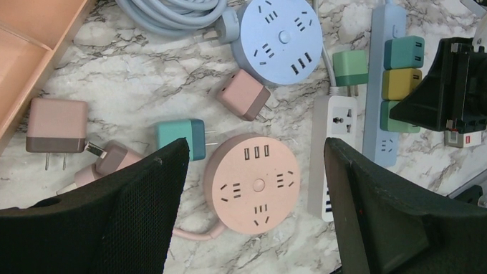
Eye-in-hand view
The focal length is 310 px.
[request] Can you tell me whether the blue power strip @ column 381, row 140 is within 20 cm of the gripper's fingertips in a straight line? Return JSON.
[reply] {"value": false}
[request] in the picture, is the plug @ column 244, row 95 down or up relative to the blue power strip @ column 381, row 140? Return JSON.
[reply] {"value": "up"}
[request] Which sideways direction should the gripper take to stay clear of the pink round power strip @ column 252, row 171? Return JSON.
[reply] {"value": "right"}
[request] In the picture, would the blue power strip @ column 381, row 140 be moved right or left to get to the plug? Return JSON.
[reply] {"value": "left"}
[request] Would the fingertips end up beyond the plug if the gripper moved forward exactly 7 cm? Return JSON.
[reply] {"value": false}
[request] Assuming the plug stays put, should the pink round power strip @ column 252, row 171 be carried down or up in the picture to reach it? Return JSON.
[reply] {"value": "up"}
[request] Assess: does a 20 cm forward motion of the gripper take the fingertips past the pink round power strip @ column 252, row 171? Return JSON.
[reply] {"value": true}
